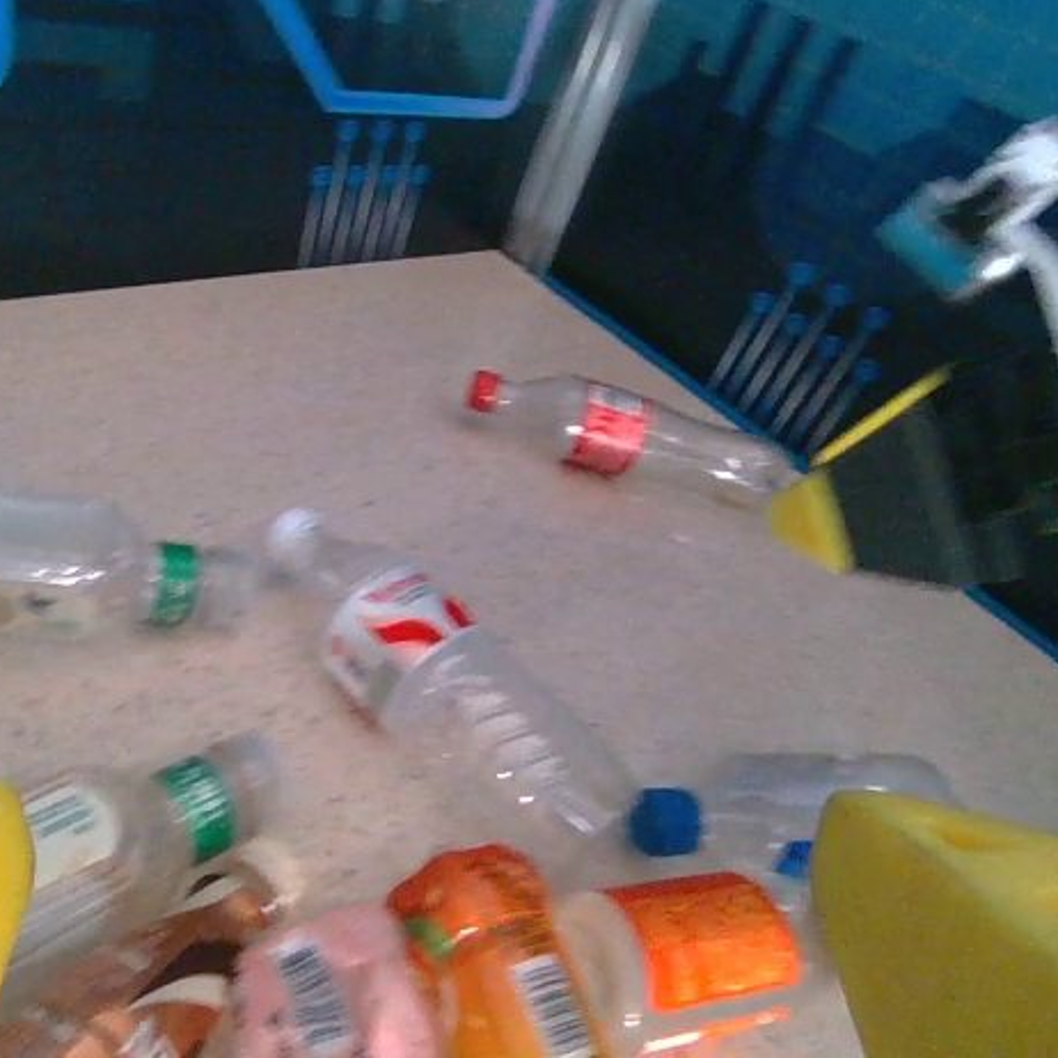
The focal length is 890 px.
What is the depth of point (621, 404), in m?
0.638
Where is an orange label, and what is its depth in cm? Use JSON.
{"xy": [717, 942], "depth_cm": 33.3}
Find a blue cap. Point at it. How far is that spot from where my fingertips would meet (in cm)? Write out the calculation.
Where the fingertips would meet: pixel (417, 834), depth ≈ 9.3 cm
Blue cap: pixel (667, 811), depth ≈ 40.4 cm
Forward = object depth - fingertip depth = 40.4 - 9.3 = 31.1 cm
Right of the fingertips ≈ 11.8 cm
Down from the fingertips ≈ 10.4 cm
Straight-line distance = sqrt(forward^2 + right^2 + down^2) = sqrt(31.1^2 + 11.8^2 + 10.4^2) = 34.9 cm
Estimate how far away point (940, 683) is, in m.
0.593
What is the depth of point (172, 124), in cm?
63.6
